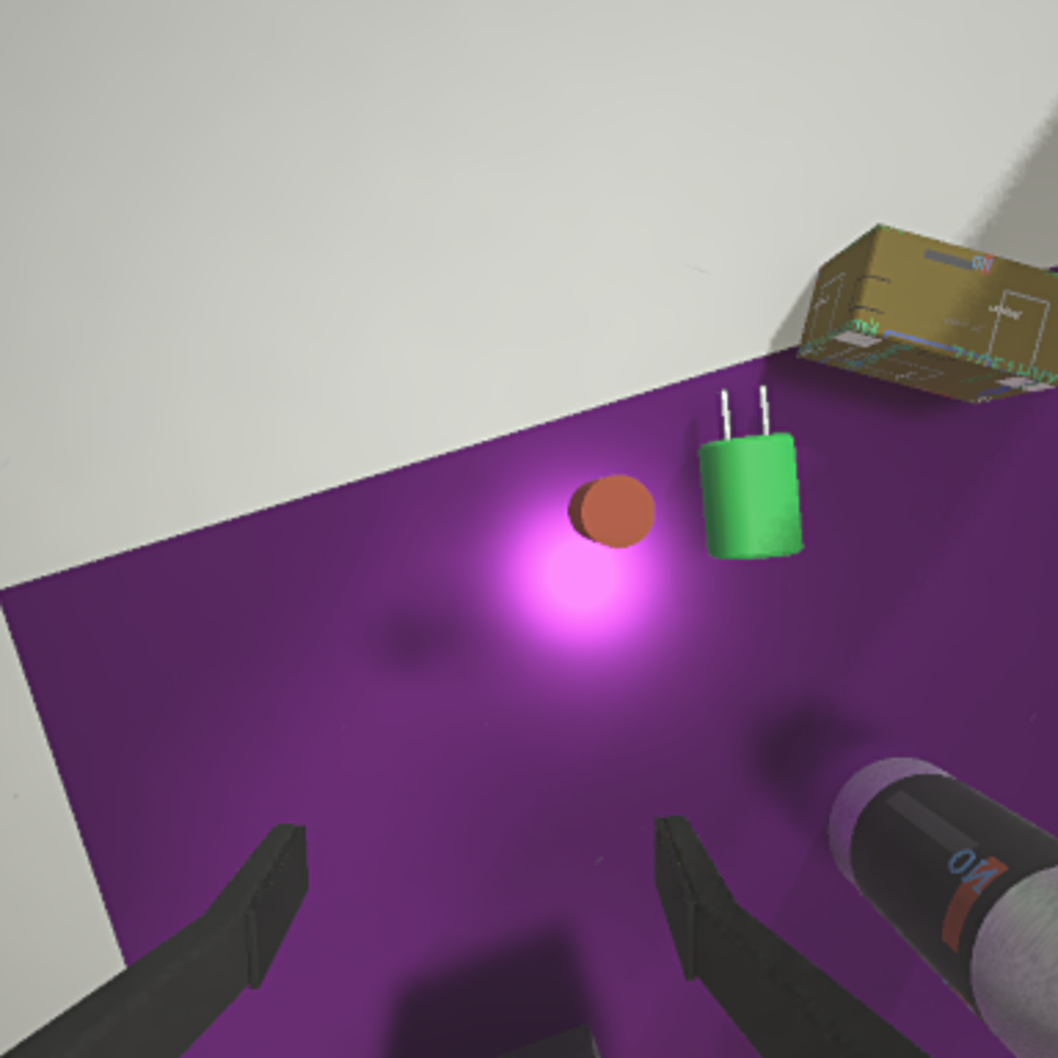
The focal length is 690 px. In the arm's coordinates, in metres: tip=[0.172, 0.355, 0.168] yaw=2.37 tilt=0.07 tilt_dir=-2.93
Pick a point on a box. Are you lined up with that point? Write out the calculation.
Box: pixel (940, 318)
Where the gripper would land: (486, 716)
Gap right in the image ~ 0.135 m
Gap up in the image ~ 0.125 m
Image right, in the arm's axes = (cos(yaw), sin(yaw)) = (cos(2.37), sin(2.37)) = (-0.717, 0.697)
Image up, in the arm's axes = (-sin(yaw), cos(yaw)) = (-0.697, -0.717)
Move = gap right * image right + gap up * image up = 0.135 * (-0.717, 0.697) + 0.125 * (-0.697, -0.717) = (-0.184, 0.004) m
Target = tip + move = (0.172, 0.355) + (-0.184, 0.004) = (-0.012, 0.359) m
Length of the move = sqrt((-0.184)**2 + 0.004**2) = 0.184 m
Lined up (within 0.02 m)? 0.184 >= 0.02, so no
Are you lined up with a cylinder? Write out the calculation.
Cylinder: pixel (613, 511)
Where the gripper would land: (486, 716)
Gap right in the image ~ 0.038 m
Gap up in the image ~ 0.070 m
Image right, in the arm's axes = (cos(yaw), sin(yaw)) = (cos(2.37), sin(2.37)) = (-0.717, 0.697)
Image up, in the arm's axes = (-sin(yaw), cos(yaw)) = (-0.697, -0.717)
Move = gap right * image right + gap up * image up = 0.038 * (-0.717, 0.697) + 0.070 * (-0.697, -0.717) = (-0.076, -0.024) m
Target = tip + move = (0.172, 0.355) + (-0.076, -0.024) = (0.096, 0.331) m
Length of the move = sqrt((-0.076)**2 + (-0.024)**2) = 0.080 m
Lined up (within 0.02 m)? 0.080 >= 0.02, so no
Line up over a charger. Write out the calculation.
Charger: pixel (750, 489)
Where the gripper would land: (486, 716)
Gap right in the image ~ 0.082 m
Gap up in the image ~ 0.076 m
Image right, in the arm's axes = (cos(yaw), sin(yaw)) = (cos(2.37), sin(2.37)) = (-0.717, 0.697)
Image up, in the arm's axes = (-sin(yaw), cos(yaw)) = (-0.697, -0.717)
Move = gap right * image right + gap up * image up = 0.082 * (-0.717, 0.697) + 0.076 * (-0.697, -0.717) = (-0.112, 0.003) m
Target = tip + move = (0.172, 0.355) + (-0.112, 0.003) = (0.060, 0.358) m
Length of the move = sqrt((-0.112)**2 + 0.003**2) = 0.112 m
Already lined up (within 0.02 m)? 0.112 >= 0.02, so no
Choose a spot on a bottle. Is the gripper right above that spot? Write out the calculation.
Bottle: pixel (1029, 921)
Where the gripper would land: (486, 716)
Gap right in the image ~ 0.127 m
Gap up in the image ~ -0.027 m
Image right, in the arm's axes = (cos(yaw), sin(yaw)) = (cos(2.37), sin(2.37)) = (-0.717, 0.697)
Image up, in the arm's axes = (-sin(yaw), cos(yaw)) = (-0.697, -0.717)
Move = gap right * image right + gap up * image up = 0.127 * (-0.717, 0.697) + (-0.027) * (-0.697, -0.717) = (-0.072, 0.108) m
Target = tip + move = (0.172, 0.355) + (-0.072, 0.108) = (0.100, 0.463) m
Length of the move = sqrt((-0.072)**2 + 0.108**2) = 0.130 m
Lined up (within 0.02 m)? 0.130 >= 0.02, so no
